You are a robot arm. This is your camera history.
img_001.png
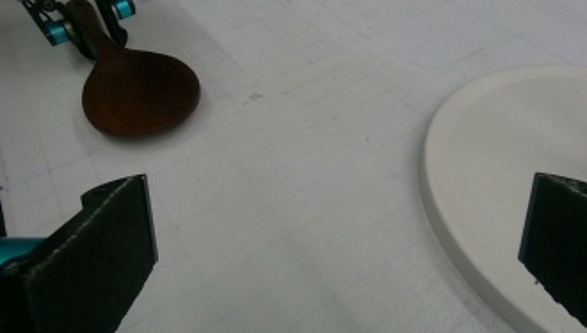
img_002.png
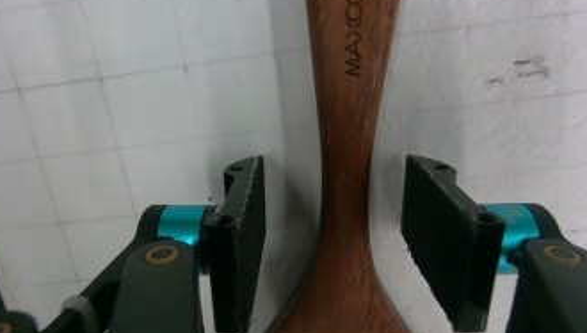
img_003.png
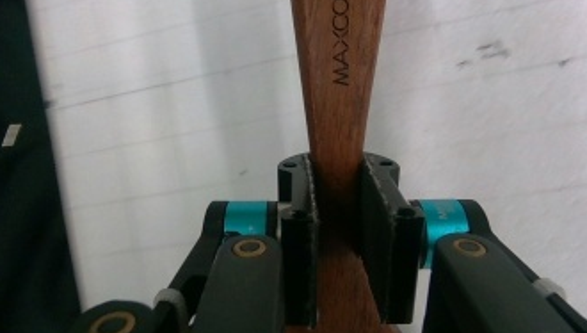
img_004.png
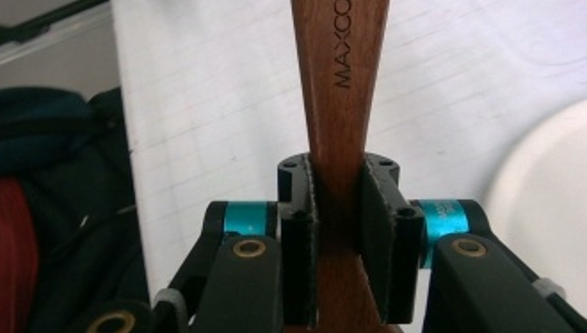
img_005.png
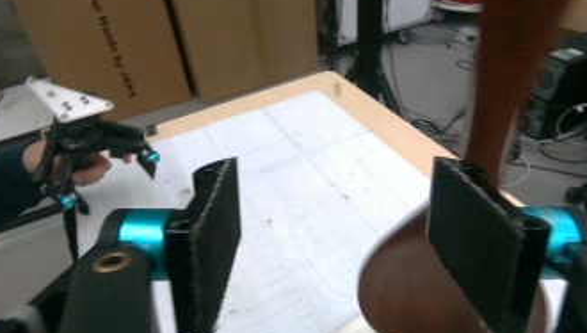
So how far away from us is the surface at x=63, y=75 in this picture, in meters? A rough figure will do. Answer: 1.87 meters.
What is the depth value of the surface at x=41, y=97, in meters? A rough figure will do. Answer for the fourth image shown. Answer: 0.43 meters.
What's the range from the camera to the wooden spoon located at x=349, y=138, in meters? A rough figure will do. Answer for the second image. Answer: 0.09 meters.
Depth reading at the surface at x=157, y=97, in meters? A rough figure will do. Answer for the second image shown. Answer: 0.10 meters.
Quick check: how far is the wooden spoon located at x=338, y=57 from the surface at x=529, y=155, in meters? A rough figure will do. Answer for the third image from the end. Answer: 0.08 meters.
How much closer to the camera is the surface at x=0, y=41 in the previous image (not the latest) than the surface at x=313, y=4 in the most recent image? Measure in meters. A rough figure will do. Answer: 0.66 meters.
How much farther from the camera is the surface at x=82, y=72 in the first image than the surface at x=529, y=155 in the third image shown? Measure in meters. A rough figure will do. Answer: 0.18 meters.
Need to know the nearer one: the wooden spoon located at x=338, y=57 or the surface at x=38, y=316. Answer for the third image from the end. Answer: The wooden spoon located at x=338, y=57.
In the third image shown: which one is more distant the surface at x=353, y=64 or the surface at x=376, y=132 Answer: The surface at x=376, y=132.
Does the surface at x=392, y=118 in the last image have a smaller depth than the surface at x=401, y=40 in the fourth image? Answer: No.
